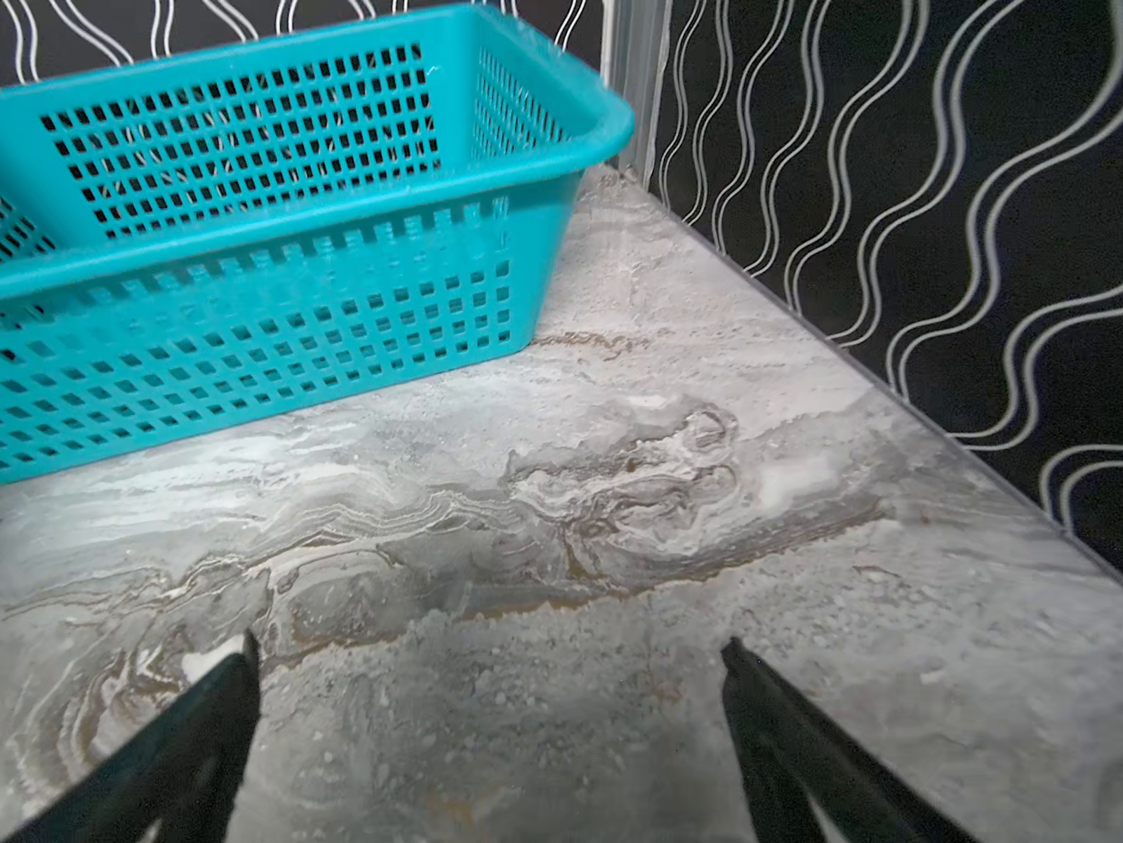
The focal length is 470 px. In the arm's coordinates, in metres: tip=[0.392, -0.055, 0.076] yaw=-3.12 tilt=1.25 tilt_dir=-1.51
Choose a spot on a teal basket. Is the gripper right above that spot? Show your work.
Teal basket: at (152, 253)
Spot straight below the gripper: (517, 755)
Gap right in the image ≈ -0.106 m
Gap up in the image ≈ 0.104 m
Image right, in the arm's axes = (cos(yaw), sin(yaw)) = (cos(-3.12), sin(-3.12)) = (-1.000, -0.022)
Image up, in the arm's axes = (-sin(yaw), cos(yaw)) = (0.022, -1.000)
Move = gap right × image right + gap up × image up = -0.106 × (-1.000, -0.022) + 0.104 × (0.022, -1.000) = (0.108, -0.102) m
New position = tip + move = (0.392, -0.055) + (0.108, -0.102) = (0.500, -0.157) m
Distance to move = √(0.108² + (-0.102)²) = 0.149 m
Lined up (within 0.02 m)? 0.149 ≥ 0.02, so no
